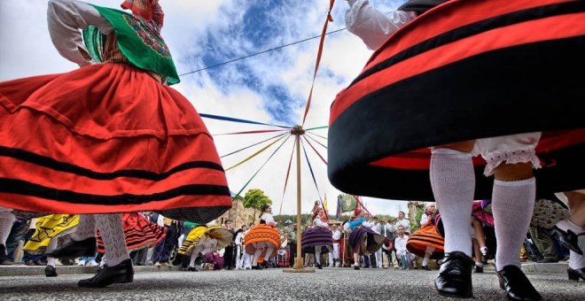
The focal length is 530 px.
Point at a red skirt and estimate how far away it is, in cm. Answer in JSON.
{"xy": [137, 233], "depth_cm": 468.5}
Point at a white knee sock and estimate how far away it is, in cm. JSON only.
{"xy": [454, 196], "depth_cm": 184.4}
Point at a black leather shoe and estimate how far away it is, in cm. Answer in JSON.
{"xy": [110, 275], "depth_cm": 218.8}
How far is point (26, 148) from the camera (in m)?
1.941
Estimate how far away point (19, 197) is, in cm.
188.9
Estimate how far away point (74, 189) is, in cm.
197.6
